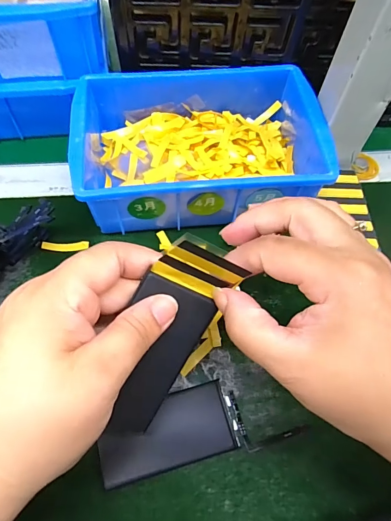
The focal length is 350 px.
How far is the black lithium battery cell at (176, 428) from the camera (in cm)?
22.7
